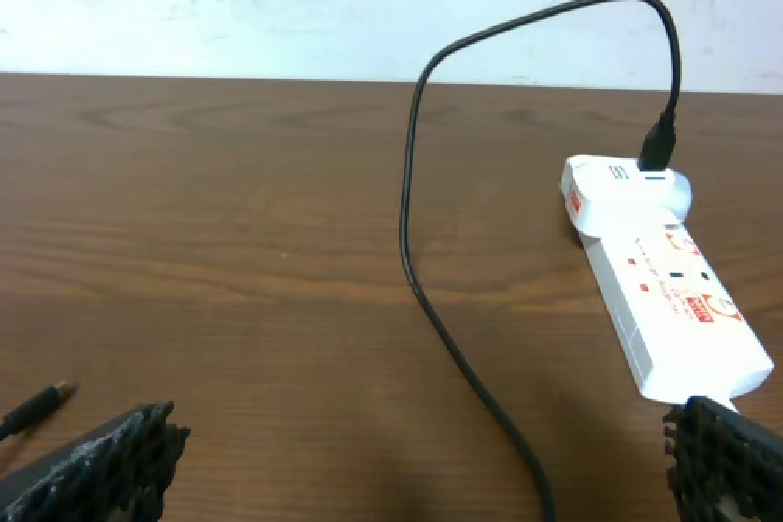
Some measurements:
Query: To center the gripper on the white adapter @ (695,354), go left or right?
Result: right
Query: Where along the depth axis is the black plug @ (661,139), counting from the camera? Report lengths in cm. Leave out the unit.
Result: 29.7
Query: Compute the x-y correction (tool frame, no approach) needed to point the gripper at the black plug @ (661,139). Report lengths in cm. Leave out the unit. Positive means right and up.
Result: (+14.5, +1.7)
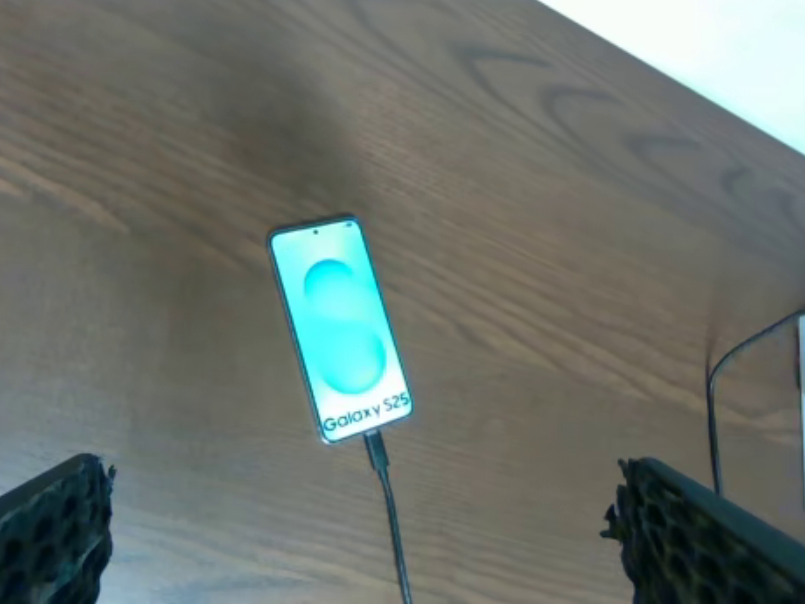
Query: Where along the depth axis is the phone @ (361,396), counting from the camera? Report lengths in cm. Leave out the unit.
Result: 38.4
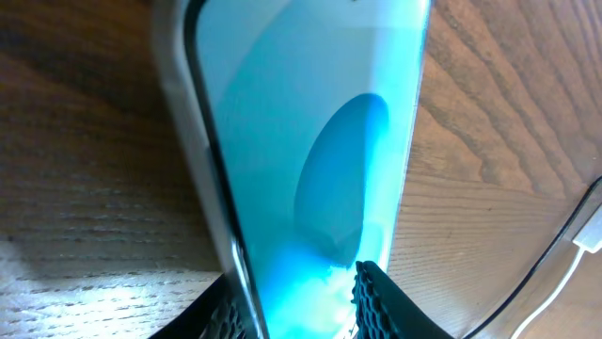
Query: Where along the depth axis is the phone @ (292,73), counting from the camera? Report lengths in cm. Leave out the unit.
Result: 7.2
